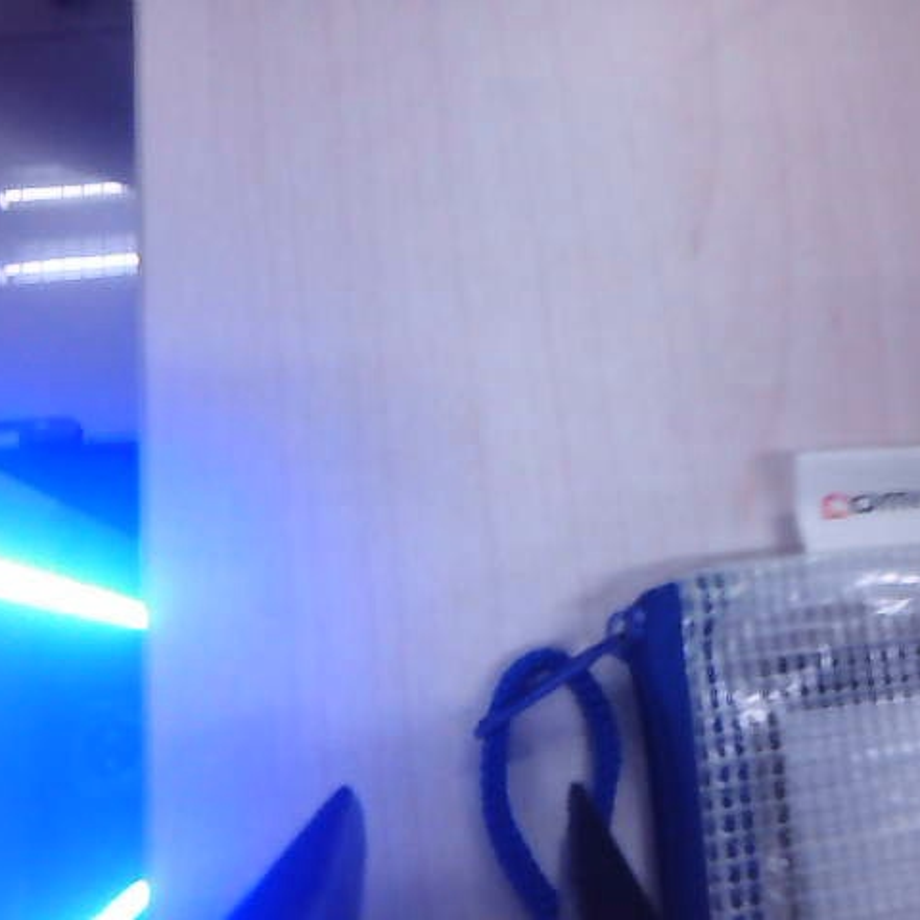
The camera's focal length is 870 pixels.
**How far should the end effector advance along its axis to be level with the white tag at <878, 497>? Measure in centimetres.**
I'd say 6.0 cm.

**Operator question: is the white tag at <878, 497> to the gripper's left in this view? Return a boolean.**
false

